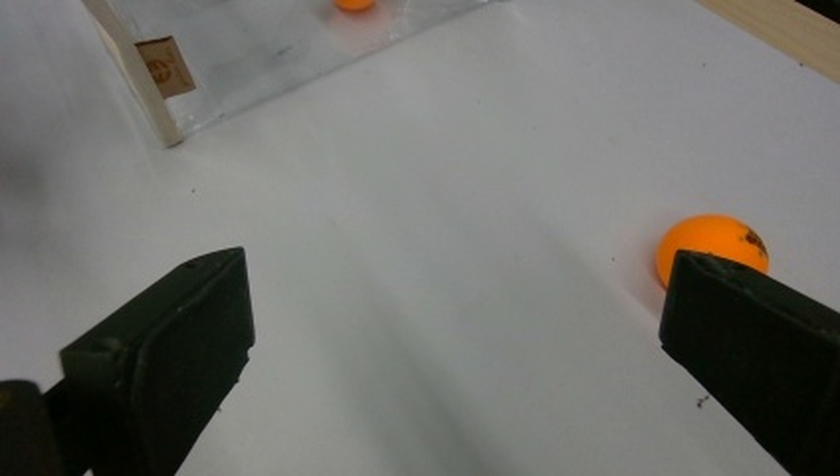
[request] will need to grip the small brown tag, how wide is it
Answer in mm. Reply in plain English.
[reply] That'd be about 17 mm.
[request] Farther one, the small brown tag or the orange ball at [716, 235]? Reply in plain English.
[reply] The small brown tag, I'd say.
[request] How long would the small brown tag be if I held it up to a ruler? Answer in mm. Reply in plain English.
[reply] It's 27 mm long.
